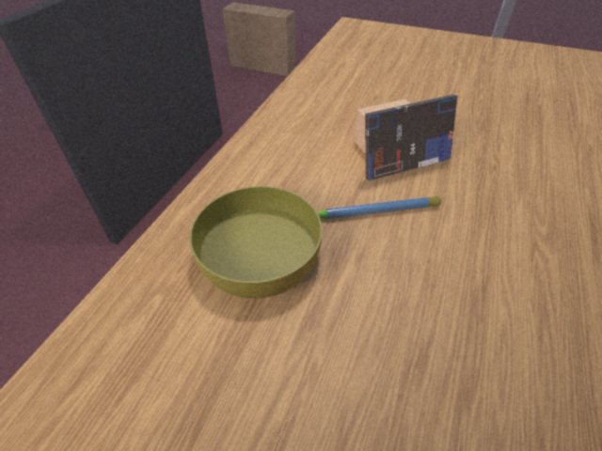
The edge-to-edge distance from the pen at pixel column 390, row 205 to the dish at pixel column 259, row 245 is 0.8 cm.
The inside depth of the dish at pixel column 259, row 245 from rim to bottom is 2.5 cm.
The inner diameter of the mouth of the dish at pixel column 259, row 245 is 11.1 cm.
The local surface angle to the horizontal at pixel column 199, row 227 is 85°.
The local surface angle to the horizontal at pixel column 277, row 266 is 0°.
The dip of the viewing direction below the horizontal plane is 46°.
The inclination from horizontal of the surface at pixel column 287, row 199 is 86°.
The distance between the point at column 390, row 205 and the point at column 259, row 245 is 13.8 cm.
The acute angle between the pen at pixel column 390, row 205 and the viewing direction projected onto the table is 81°.
